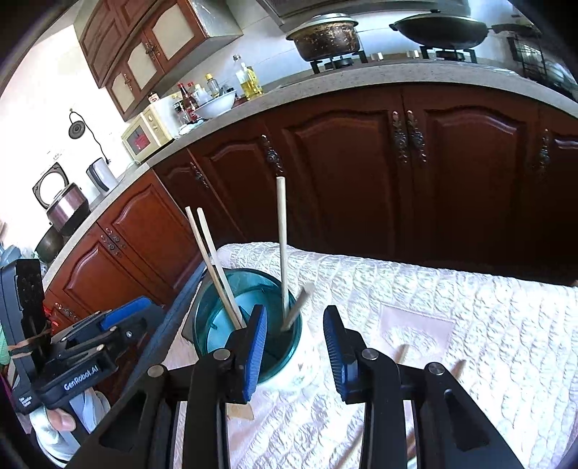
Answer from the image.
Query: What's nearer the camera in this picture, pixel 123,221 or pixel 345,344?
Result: pixel 345,344
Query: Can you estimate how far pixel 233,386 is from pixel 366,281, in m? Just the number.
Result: 0.246
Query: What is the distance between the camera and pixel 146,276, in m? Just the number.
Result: 1.044
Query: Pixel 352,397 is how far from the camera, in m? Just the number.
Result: 0.066
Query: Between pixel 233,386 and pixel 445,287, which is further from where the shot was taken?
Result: pixel 445,287
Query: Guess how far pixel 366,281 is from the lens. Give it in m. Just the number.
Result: 0.280
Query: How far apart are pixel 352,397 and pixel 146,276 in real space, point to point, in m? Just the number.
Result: 1.279
